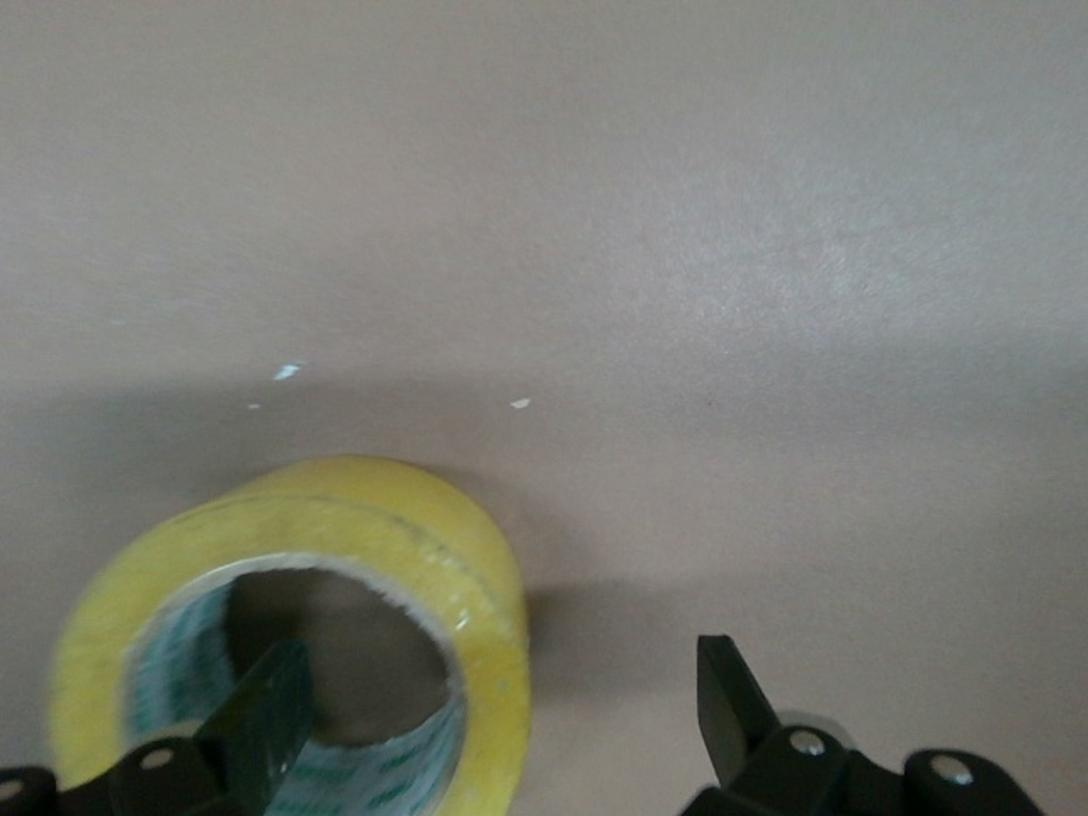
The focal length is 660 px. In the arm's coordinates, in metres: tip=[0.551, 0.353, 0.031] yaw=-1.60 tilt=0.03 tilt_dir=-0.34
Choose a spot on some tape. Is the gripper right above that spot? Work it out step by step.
Tape: pixel (461, 561)
Going straight down, the gripper lands at: (505, 650)
Offset right in the image ≈ -0.008 m
Offset up in the image ≈ 0.028 m
Image right, in the arm's axes = (cos(yaw), sin(yaw)) = (cos(-1.60), sin(-1.60)) = (-0.029, -1.000)
Image up, in the arm's axes = (-sin(yaw), cos(yaw)) = (1.000, -0.029)
Move = offset right × image right + offset up × image up = -0.008 × (-0.029, -1.000) + 0.028 × (1.000, -0.029) = (0.028, 0.007) m
New position = tip + move = (0.551, 0.353) + (0.028, 0.007) = (0.579, 0.360) m
Distance to move = √(0.028² + 0.007²) = 0.029 m
Lined up (within 0.02 m)? 0.029 ≥ 0.02, so no
